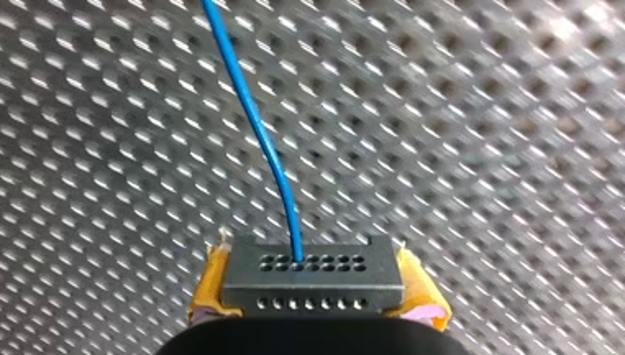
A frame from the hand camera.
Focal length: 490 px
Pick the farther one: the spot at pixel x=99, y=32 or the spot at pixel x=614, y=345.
That's the spot at pixel x=614, y=345.
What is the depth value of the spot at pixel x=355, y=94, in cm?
Somewhere near 23.9 centimeters.
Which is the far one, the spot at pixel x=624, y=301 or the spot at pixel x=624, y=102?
It would be the spot at pixel x=624, y=301.
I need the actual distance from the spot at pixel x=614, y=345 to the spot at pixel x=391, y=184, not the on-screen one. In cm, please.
About 17.3 centimeters, straight-line.
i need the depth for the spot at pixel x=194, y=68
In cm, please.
That's 24.3 centimeters.
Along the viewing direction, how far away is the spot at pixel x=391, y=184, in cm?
26.0 centimeters or so.
